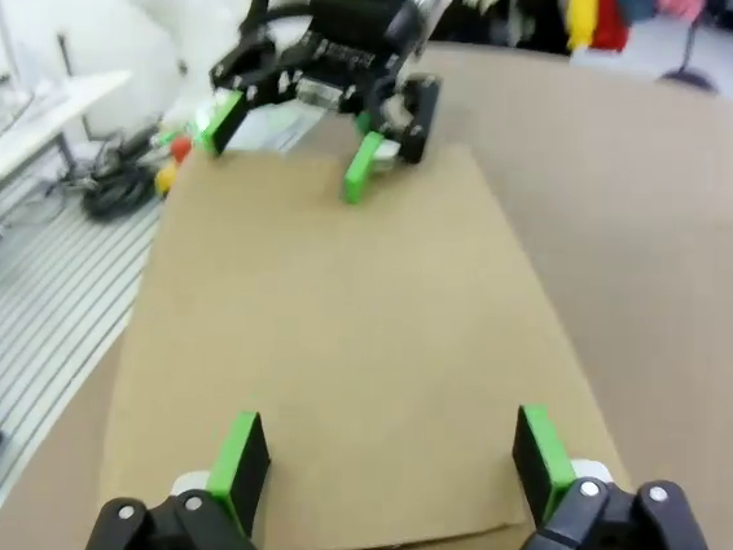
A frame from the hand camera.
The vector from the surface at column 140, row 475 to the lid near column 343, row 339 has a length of 0.099 m.
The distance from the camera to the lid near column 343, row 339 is 0.197 m.
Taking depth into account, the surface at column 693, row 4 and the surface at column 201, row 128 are 1.700 m apart.
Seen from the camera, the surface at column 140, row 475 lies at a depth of 0.141 m.
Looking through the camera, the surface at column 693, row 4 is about 1.191 m away.
